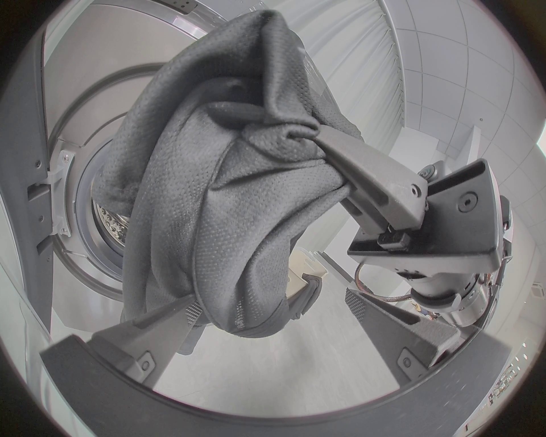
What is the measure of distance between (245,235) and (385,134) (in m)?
2.441

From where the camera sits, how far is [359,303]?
0.078 m

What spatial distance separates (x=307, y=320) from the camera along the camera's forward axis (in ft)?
2.844

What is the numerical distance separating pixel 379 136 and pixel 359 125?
0.670 meters

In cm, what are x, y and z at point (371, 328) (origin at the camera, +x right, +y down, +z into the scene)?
(5.7, 6.4, 6.3)

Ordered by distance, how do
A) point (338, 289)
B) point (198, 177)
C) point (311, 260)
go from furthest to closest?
point (338, 289) → point (311, 260) → point (198, 177)

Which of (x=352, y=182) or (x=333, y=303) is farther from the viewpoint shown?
(x=333, y=303)

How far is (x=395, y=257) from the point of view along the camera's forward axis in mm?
67

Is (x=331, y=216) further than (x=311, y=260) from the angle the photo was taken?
Yes

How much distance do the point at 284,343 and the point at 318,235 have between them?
59.80 inches

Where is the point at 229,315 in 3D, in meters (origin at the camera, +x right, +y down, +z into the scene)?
(-0.024, 0.054, 0.071)

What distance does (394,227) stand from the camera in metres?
0.064

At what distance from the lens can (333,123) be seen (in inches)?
2.61

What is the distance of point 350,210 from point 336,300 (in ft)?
5.360

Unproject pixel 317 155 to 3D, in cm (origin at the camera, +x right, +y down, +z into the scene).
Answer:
(2.0, -2.8, 6.2)

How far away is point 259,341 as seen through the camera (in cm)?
56.2

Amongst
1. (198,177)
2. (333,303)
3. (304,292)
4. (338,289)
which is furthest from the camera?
(338,289)

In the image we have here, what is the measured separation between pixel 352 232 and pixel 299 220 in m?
2.464

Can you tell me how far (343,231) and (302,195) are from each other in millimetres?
2493

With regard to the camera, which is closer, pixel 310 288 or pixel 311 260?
pixel 310 288

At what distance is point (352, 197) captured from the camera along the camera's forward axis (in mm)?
77

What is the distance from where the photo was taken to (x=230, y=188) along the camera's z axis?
5.7cm

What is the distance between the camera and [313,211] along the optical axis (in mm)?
65
